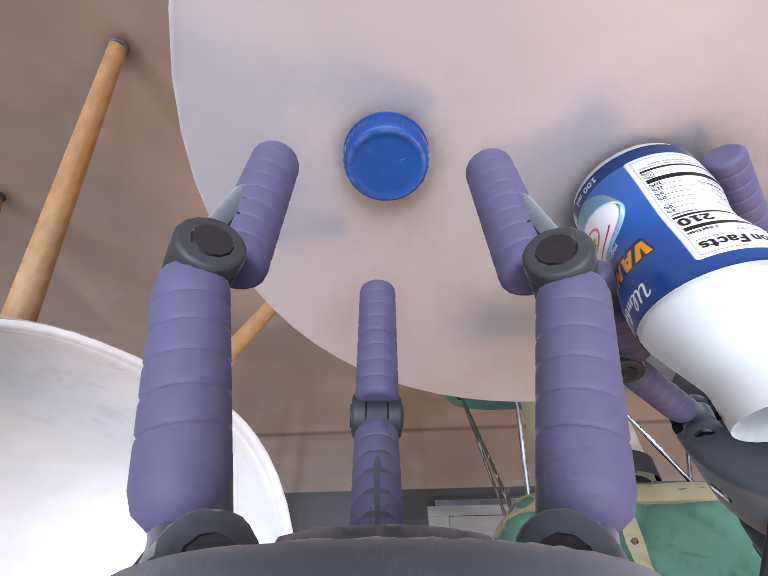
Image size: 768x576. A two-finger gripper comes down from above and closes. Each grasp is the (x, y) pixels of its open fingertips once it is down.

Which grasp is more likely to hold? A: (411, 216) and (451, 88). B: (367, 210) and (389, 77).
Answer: B

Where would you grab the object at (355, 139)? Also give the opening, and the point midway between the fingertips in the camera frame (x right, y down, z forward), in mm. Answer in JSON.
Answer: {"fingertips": [[316, 155], [456, 152]], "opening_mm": 55, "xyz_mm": [1, -52, 159]}

